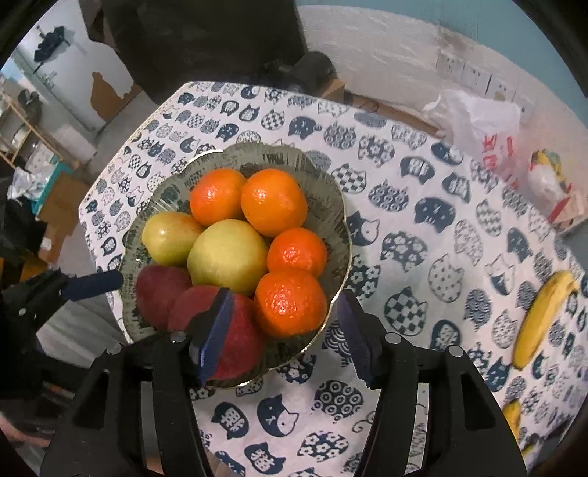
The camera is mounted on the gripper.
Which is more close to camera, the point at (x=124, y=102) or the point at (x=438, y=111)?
point at (x=438, y=111)
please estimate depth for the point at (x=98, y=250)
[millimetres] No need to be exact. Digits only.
283
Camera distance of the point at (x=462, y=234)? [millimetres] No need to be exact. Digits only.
162
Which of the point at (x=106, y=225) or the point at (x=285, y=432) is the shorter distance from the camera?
point at (x=285, y=432)
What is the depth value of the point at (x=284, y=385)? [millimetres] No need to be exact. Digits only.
161
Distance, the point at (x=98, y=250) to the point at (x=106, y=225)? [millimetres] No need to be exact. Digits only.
53
